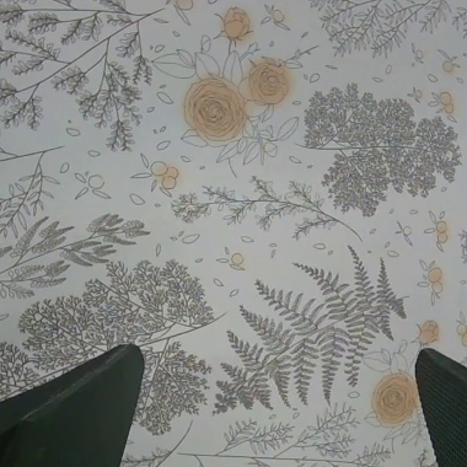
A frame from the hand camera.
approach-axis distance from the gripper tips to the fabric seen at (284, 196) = 17 centimeters.
